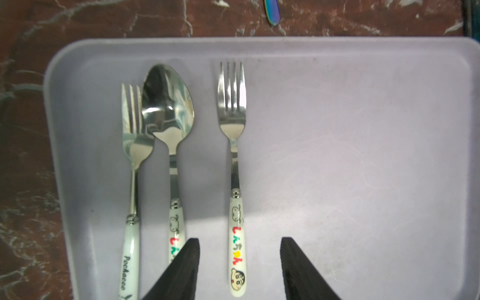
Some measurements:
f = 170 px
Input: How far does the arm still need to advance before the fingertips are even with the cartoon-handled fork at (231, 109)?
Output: 79 mm forward.
